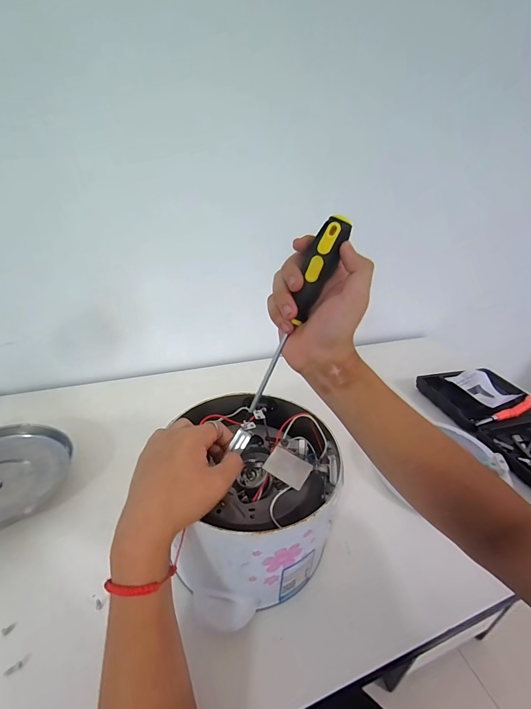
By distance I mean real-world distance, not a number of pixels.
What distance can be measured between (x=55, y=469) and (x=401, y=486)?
1.548 ft

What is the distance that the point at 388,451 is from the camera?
328 mm

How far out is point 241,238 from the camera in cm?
114.8

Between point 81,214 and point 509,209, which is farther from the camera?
point 509,209

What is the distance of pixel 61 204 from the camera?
38.85 inches

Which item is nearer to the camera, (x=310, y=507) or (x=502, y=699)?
(x=310, y=507)

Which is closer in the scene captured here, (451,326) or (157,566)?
(157,566)

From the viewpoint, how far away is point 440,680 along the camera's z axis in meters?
0.913

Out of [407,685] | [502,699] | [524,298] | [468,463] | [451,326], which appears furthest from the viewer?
[451,326]

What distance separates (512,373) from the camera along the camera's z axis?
136.8 cm

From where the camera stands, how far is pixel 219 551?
0.315m

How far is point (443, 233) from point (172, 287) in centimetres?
116.8

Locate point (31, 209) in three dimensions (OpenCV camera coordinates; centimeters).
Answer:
(-70.2, -43.5, 98.7)

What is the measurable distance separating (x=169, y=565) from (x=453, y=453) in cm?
29.0

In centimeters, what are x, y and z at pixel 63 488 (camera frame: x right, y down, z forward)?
(-28.6, 19.0, 46.6)

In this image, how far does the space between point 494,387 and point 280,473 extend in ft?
2.048

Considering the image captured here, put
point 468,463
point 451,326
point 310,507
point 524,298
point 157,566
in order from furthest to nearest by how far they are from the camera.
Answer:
point 451,326 > point 524,298 > point 310,507 > point 468,463 > point 157,566

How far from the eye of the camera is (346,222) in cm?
30.7

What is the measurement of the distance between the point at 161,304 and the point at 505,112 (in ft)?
4.319

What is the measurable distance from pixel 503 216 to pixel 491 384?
3.057ft

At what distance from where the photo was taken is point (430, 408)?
71.4 centimetres

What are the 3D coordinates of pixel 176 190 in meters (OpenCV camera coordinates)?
(-0.276, -0.512, 1.028)

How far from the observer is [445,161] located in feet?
4.210
